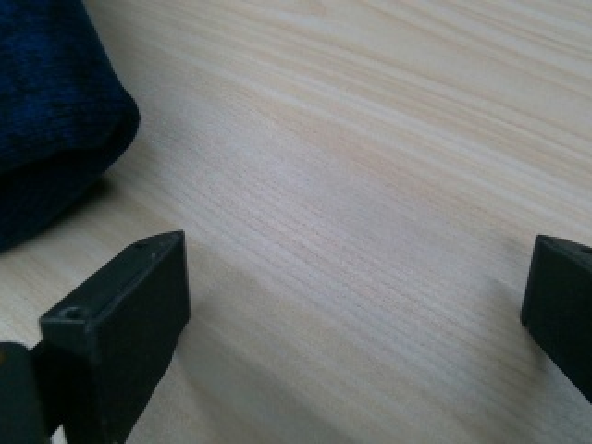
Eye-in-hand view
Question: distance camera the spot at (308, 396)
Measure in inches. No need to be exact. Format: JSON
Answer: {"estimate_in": 4}

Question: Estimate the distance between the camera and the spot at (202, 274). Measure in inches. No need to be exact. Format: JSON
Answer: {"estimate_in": 4}

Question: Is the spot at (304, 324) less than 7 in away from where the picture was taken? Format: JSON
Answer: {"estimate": true}

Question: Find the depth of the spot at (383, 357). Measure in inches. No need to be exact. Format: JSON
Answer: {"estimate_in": 4}

